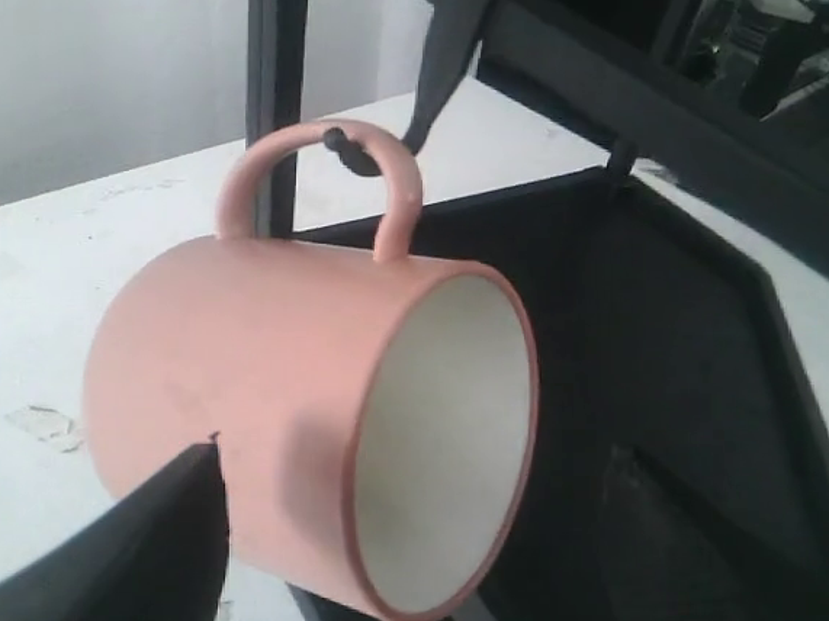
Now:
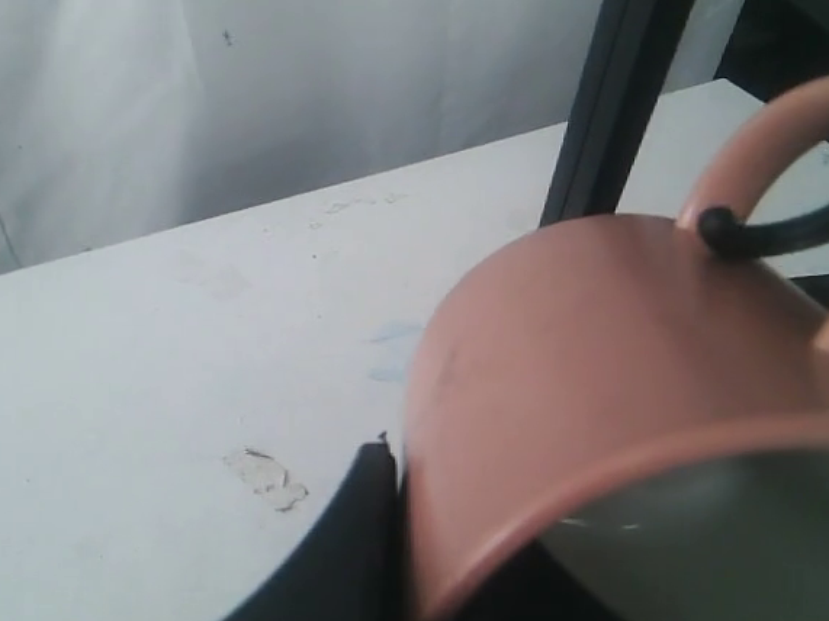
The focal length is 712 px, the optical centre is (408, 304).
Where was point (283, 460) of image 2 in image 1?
[67, 412]
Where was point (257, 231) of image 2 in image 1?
[30, 220]
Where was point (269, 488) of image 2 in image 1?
[53, 435]
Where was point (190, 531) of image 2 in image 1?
out of view
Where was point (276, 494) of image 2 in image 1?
[61, 439]
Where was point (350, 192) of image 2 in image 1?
[125, 180]
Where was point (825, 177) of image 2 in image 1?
[546, 144]
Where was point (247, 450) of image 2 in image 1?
[30, 407]
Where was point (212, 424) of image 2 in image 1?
out of view
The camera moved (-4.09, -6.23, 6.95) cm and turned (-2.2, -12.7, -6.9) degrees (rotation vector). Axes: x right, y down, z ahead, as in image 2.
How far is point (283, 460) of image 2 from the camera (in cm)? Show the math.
Match in image 1: (67, 412)
Lens distortion: small
Without the rotation = (67, 412) rotated by (2.2, 12.7, 6.9) degrees = (238, 348)
Shift in y = 348 - 460 = -112 px
Pixels from centre = 348 - 304 = 44 px
Depth = (focal length × move down - pixels from centre × move ahead) / shift = (712 × (-6.23) - 44 × 6.95) / (-112) = (-4435.76 - 305.8) / (-112) = -4741.56 / (-112) = 42.3 cm
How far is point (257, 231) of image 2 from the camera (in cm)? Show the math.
Match in image 1: (30, 220)
Lens distortion: small
Without the rotation = (30, 220) rotated by (2.2, 12.7, 6.9) degrees = (225, 168)
Shift in y = 168 - 231 = -63 px
Pixels from centre = 168 - 304 = -136 px
Depth = (focal length × move down - pixels from centre × move ahead) / shift = (712 × (-6.23) - (-136) × 6.95) / (-63) = (-4435.76 - (-945.2)) / (-63) = -3490.56 / (-63) = 55.4 cm
